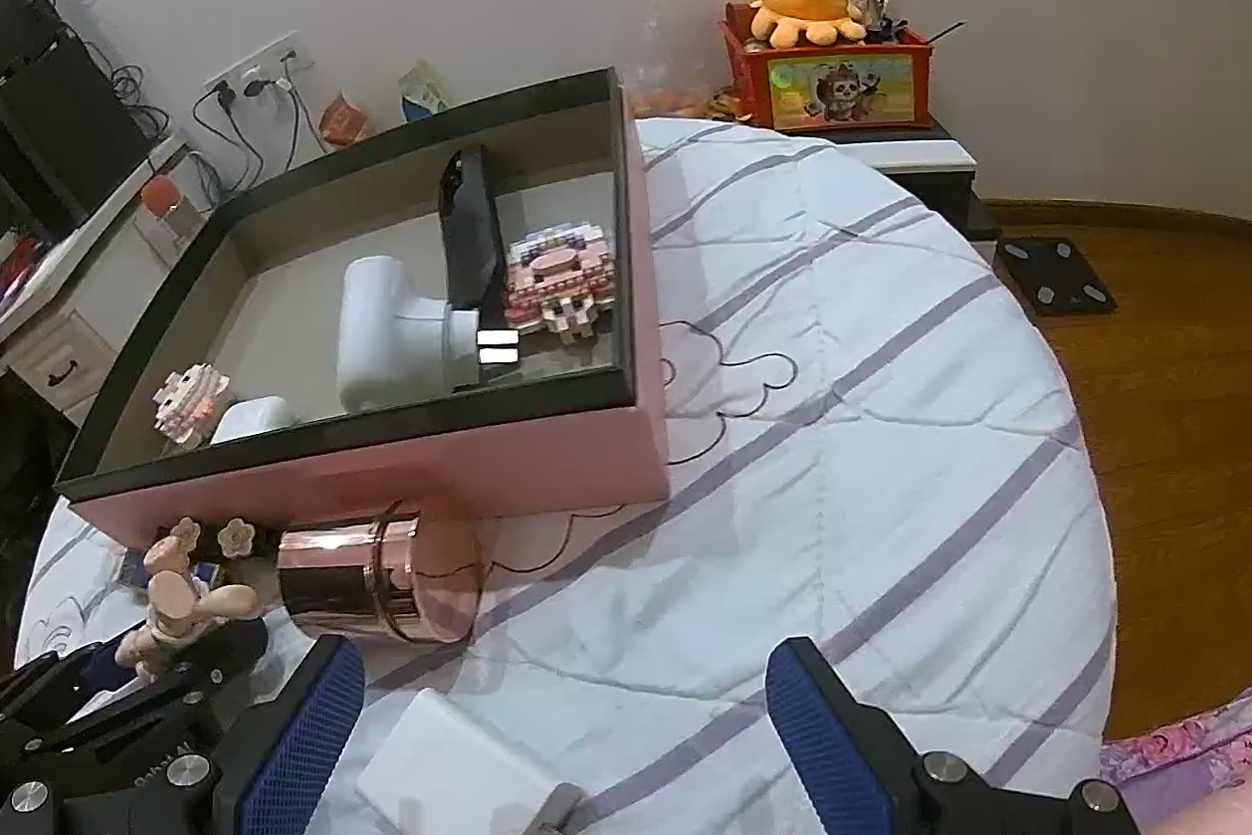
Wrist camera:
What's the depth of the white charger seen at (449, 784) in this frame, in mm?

Approx. 143 millimetres.

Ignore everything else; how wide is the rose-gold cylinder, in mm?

Approx. 37 millimetres.

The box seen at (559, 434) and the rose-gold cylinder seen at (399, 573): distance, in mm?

Approx. 58 millimetres.

